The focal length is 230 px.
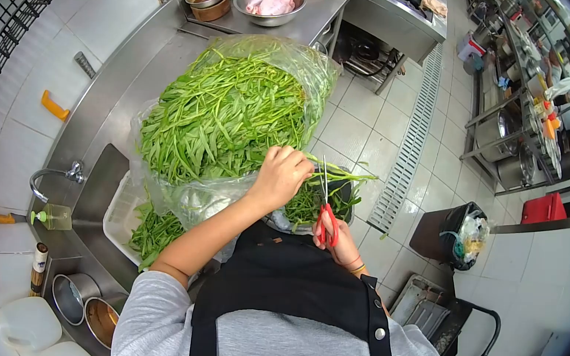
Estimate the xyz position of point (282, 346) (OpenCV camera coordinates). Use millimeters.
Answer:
(1, 166, 178)

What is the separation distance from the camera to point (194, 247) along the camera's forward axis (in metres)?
0.356

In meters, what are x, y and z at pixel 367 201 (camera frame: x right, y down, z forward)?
(0.541, 0.152, 1.412)

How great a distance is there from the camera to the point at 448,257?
93.5 cm

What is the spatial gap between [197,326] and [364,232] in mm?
1358

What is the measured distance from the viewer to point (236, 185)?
1.737ft

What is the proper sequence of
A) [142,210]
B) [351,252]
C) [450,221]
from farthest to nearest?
[450,221], [142,210], [351,252]

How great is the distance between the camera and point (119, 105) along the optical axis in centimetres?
60.5

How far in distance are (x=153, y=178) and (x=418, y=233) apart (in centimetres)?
154.5

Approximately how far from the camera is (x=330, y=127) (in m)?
1.494

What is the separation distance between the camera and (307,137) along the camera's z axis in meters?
0.579

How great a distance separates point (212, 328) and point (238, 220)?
0.197m

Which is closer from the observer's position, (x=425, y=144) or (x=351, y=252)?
(x=351, y=252)

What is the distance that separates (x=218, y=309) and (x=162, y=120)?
40.1cm

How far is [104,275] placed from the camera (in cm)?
51.4

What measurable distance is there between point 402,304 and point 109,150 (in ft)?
5.636

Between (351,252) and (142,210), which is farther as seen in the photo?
(142,210)

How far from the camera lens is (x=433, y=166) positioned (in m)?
1.503

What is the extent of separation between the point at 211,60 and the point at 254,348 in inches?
24.58

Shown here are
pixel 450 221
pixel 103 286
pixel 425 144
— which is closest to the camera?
pixel 103 286

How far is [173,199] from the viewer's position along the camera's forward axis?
0.555 metres

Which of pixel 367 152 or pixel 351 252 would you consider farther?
pixel 367 152

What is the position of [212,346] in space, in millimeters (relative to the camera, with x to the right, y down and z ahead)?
(-66, 165, 167)
